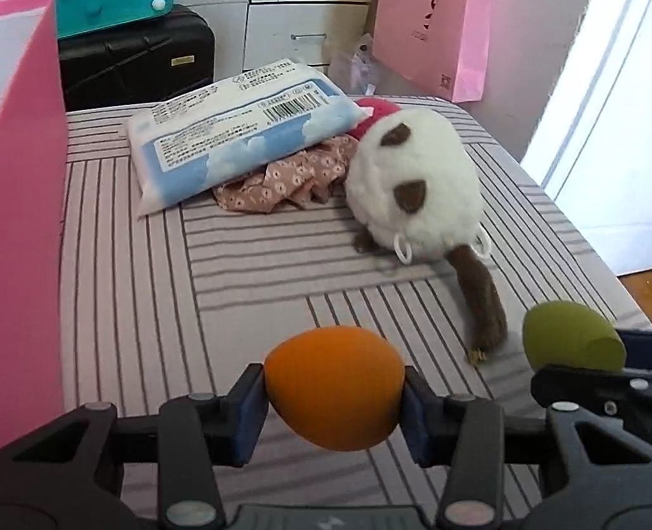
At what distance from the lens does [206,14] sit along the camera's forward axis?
983 millimetres

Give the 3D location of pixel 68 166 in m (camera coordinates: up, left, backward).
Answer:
(0.066, 0.172, -0.280)

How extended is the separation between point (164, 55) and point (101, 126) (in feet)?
1.885

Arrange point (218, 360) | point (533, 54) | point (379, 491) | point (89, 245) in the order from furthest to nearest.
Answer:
point (533, 54)
point (89, 245)
point (218, 360)
point (379, 491)

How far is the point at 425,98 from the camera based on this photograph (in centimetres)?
43.5

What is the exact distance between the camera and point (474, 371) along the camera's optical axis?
227 mm

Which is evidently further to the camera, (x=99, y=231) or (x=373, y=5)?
(x=373, y=5)

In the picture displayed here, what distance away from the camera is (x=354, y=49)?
1212 mm

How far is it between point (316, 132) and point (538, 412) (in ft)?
0.645

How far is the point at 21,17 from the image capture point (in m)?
0.222

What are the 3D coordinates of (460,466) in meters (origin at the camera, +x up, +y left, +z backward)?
(-0.036, -0.024, -0.077)

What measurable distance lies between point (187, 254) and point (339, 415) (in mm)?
147

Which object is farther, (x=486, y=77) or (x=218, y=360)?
(x=486, y=77)

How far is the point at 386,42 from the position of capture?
993mm

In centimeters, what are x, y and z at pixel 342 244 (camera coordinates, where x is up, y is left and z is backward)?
(1.2, -0.9, -27.3)

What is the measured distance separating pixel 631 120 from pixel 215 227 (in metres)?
0.924

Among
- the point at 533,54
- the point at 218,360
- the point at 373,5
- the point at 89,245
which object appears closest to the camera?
the point at 218,360

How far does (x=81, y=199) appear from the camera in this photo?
0.261 meters

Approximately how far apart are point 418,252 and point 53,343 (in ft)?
0.619

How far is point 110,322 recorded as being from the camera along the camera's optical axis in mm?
209

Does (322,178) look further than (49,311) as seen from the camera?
Yes

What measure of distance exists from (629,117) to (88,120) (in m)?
0.958

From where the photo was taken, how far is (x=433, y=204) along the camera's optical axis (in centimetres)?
24.0
